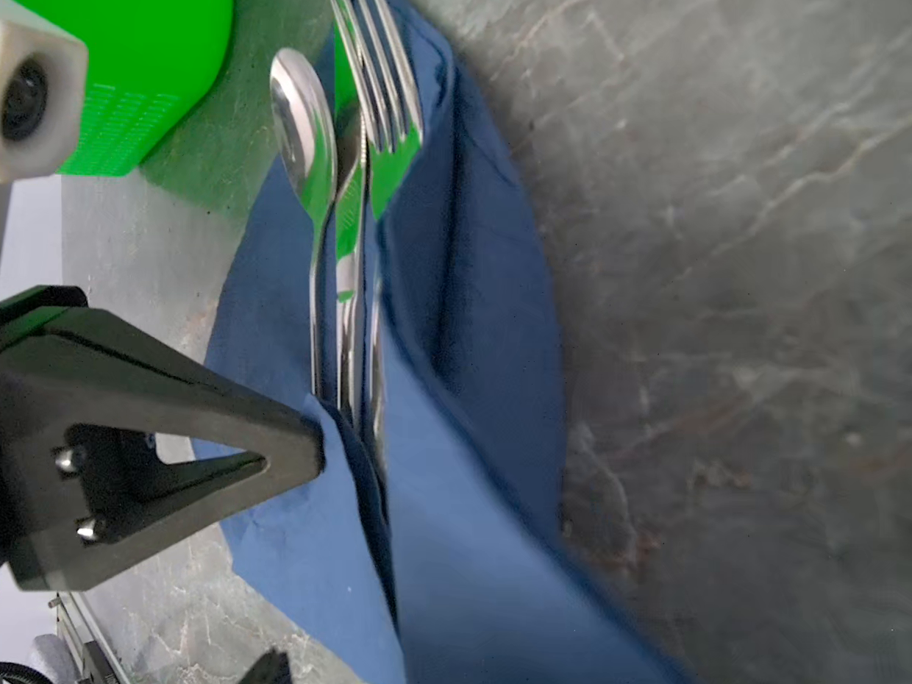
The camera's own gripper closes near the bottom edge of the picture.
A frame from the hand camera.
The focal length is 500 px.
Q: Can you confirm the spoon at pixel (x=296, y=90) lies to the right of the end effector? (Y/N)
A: N
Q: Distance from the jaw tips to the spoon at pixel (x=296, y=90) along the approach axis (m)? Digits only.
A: 0.110
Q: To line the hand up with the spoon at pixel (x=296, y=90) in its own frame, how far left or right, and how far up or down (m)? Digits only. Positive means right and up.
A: (-0.039, 0.098)
